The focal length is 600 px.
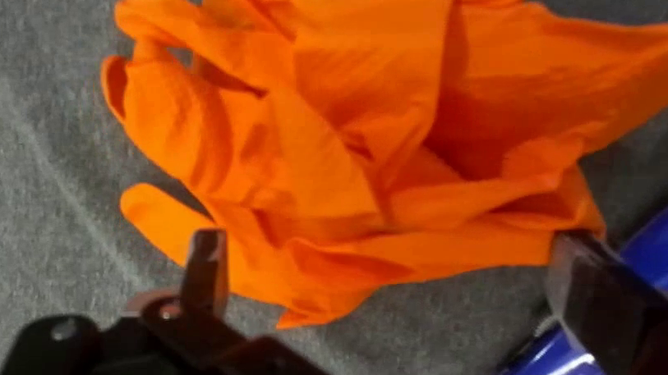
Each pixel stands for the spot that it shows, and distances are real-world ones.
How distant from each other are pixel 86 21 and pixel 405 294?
0.491ft

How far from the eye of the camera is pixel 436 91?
0.475ft

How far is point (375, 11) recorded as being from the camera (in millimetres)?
149

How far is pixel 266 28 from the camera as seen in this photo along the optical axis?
0.528 ft

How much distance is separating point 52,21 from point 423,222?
0.159m

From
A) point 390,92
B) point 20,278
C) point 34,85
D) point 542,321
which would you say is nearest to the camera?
point 390,92

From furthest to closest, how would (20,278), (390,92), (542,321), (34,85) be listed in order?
(20,278)
(34,85)
(542,321)
(390,92)

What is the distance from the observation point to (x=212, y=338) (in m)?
0.104

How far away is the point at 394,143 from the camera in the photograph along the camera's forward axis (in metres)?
0.149

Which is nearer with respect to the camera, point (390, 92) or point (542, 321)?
point (390, 92)

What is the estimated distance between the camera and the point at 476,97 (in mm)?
149

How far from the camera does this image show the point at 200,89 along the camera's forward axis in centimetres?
16.7

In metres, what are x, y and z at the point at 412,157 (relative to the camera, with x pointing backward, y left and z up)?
(-0.155, -0.020, 0.008)

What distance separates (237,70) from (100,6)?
8.1cm

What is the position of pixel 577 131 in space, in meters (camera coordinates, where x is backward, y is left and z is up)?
(-0.148, -0.057, 0.013)

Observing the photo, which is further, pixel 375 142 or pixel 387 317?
pixel 387 317

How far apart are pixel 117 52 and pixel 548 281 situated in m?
0.161

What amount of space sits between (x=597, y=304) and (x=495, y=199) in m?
0.032

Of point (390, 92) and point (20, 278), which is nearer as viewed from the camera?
point (390, 92)

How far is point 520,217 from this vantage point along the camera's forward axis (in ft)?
0.518

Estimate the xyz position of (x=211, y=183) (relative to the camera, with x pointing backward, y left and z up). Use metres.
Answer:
(-0.169, 0.035, 0.001)

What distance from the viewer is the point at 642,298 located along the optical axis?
0.431ft

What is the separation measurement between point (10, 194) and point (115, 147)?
0.210 ft
